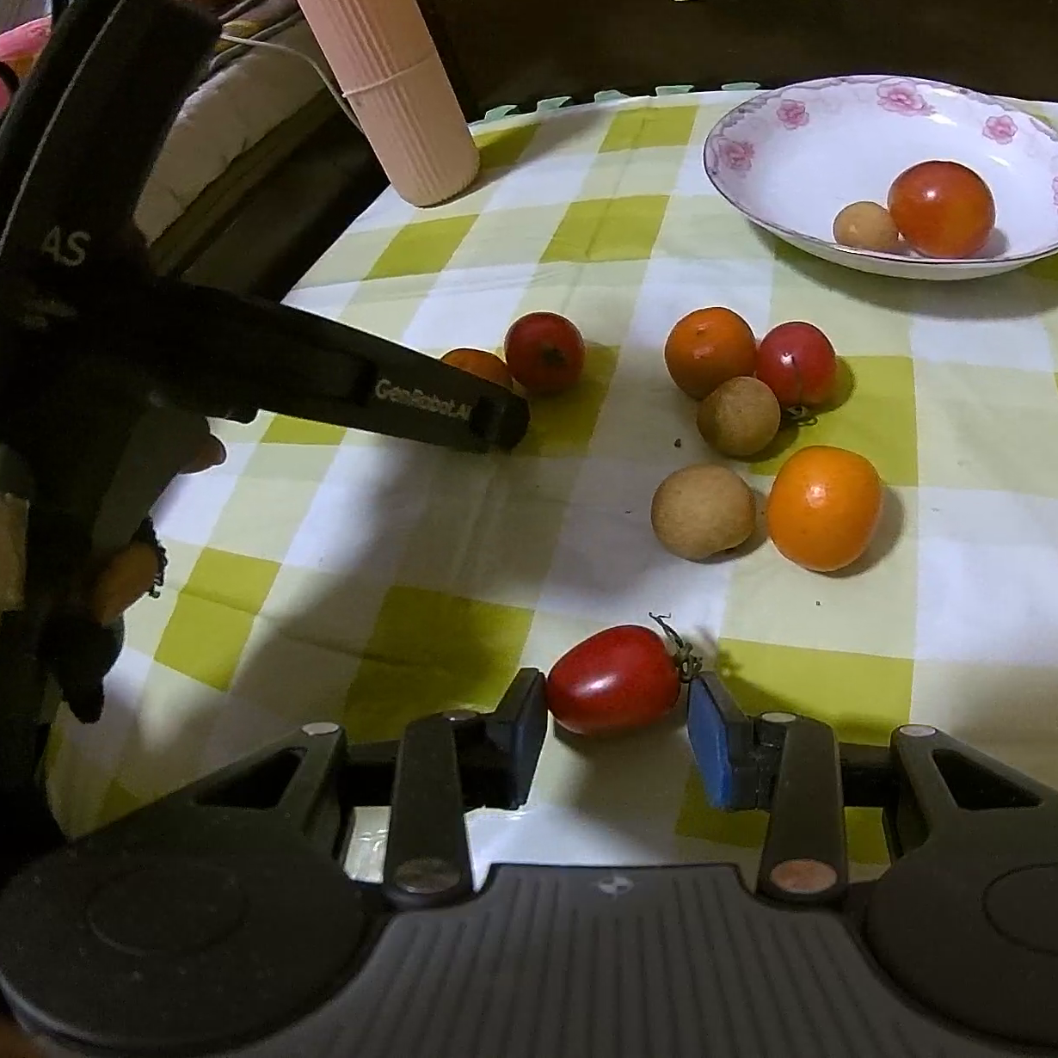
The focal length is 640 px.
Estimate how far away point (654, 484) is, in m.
0.205
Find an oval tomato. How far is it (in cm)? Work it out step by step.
Position in the image: (613, 680)
Edges: (592, 635), (630, 730)
Size in pixels = √((630 − 592)² + (730 − 635)²) = 102 px
Real size ≈ 2.3 cm
Depth = focal length × real size / size in pixels = 640 × 2.3 / 102 = 14.4 cm
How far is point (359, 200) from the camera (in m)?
0.383
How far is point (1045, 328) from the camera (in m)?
0.195
